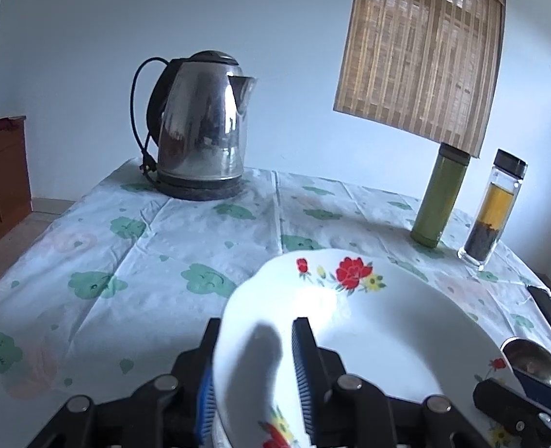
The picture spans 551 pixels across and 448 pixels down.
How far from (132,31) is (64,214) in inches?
63.49

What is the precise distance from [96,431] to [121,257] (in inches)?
11.05

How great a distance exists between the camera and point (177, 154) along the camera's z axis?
46.0 cm

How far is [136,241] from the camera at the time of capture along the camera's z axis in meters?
0.334

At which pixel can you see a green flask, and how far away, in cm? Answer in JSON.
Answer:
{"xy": [439, 197], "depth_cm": 46.1}

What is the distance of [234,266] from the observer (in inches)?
12.97

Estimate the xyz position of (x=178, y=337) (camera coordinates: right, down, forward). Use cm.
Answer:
(-8.0, 9.3, 22.3)

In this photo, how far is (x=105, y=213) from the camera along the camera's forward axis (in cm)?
38.1

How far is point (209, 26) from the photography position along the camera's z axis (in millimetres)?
1393

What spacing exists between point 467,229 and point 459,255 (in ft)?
0.714

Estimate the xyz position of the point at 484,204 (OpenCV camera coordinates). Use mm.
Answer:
(374, -45, 435)

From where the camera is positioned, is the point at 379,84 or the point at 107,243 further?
the point at 379,84

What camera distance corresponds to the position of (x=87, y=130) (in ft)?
5.279

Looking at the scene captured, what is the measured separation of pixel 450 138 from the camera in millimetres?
1752

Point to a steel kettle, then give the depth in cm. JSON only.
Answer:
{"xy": [201, 134], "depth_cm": 45.4}

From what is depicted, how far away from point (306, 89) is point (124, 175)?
1.360m

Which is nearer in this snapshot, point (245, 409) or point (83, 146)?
point (245, 409)

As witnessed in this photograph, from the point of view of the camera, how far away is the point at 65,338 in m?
0.186

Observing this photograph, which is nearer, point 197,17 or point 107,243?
point 107,243

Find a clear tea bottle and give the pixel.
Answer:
(494,211)
